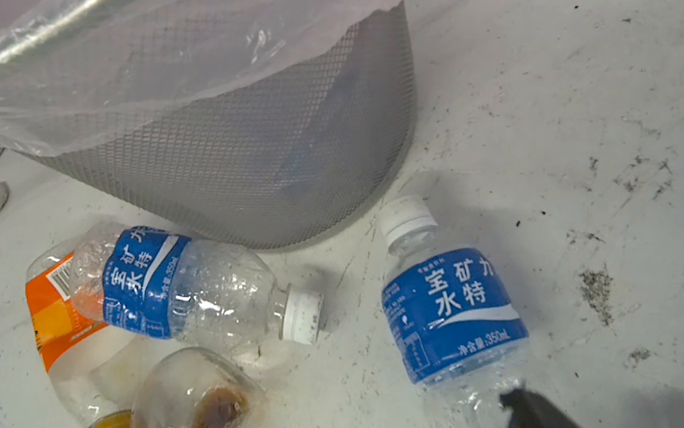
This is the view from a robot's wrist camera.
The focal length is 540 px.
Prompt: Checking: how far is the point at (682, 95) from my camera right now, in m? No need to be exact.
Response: It's roughly 0.36 m from the lens.

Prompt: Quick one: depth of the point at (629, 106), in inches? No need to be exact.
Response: Estimated at 14 in.

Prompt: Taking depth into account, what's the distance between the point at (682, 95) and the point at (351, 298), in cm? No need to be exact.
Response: 23 cm or so.

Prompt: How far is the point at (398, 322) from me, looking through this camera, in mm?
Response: The point at (398, 322) sits about 312 mm away.

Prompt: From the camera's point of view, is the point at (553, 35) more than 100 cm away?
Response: No

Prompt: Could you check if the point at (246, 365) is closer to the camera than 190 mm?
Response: No

